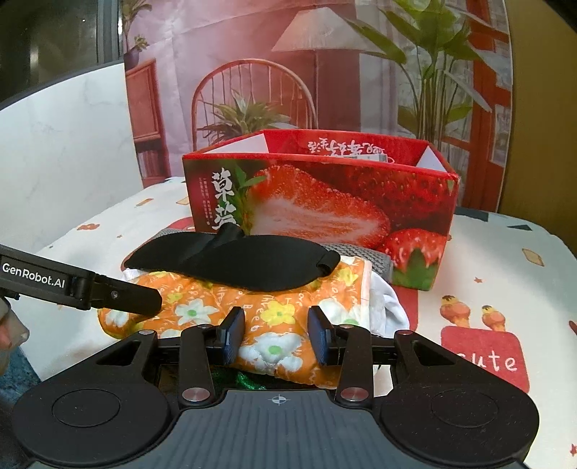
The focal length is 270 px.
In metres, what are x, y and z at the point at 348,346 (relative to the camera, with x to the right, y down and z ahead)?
(0.023, 0.030, 0.080)

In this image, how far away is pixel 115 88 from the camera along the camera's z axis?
35.62 inches

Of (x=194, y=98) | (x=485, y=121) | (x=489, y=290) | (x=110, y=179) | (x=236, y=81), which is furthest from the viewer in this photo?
(x=110, y=179)

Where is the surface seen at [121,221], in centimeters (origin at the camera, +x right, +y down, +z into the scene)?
(-31.4, -6.0, 47.7)

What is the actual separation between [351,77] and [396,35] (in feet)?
0.551

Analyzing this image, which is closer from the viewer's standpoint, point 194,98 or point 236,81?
point 236,81

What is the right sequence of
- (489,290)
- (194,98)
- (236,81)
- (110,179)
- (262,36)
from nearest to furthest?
(489,290)
(262,36)
(236,81)
(194,98)
(110,179)

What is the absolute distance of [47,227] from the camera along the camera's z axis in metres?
0.939

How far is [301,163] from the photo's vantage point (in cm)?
25.2

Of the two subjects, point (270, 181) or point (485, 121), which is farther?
point (485, 121)

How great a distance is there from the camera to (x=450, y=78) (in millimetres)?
433

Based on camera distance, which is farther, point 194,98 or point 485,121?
point 194,98

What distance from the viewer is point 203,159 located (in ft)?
0.972

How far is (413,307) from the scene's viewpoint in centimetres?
24.6

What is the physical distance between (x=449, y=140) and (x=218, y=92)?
0.655m

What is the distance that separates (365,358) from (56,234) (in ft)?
4.702

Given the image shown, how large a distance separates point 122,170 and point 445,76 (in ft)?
4.292

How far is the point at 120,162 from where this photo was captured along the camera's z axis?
1071 mm

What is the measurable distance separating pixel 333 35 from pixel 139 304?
0.699 m

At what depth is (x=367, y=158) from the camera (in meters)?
0.428

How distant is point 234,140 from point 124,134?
96.6 cm

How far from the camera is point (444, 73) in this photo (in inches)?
17.04

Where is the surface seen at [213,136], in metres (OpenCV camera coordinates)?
(-0.202, -0.367, 0.785)
